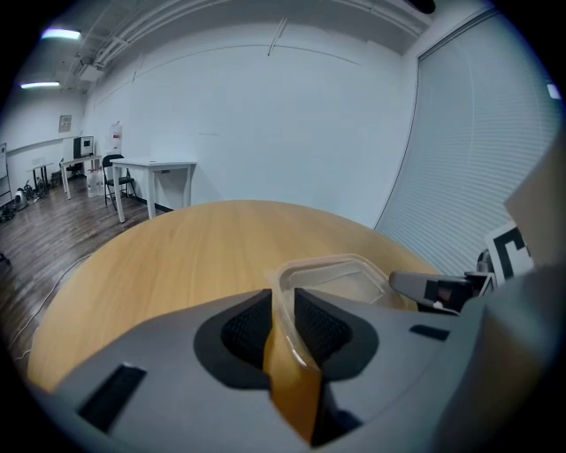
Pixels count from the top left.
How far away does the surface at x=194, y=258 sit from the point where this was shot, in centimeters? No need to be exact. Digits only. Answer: 17
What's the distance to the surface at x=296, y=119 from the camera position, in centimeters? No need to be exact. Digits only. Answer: 98
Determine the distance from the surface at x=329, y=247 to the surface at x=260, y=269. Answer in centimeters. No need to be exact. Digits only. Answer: 18
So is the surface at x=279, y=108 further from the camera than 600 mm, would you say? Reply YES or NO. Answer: YES
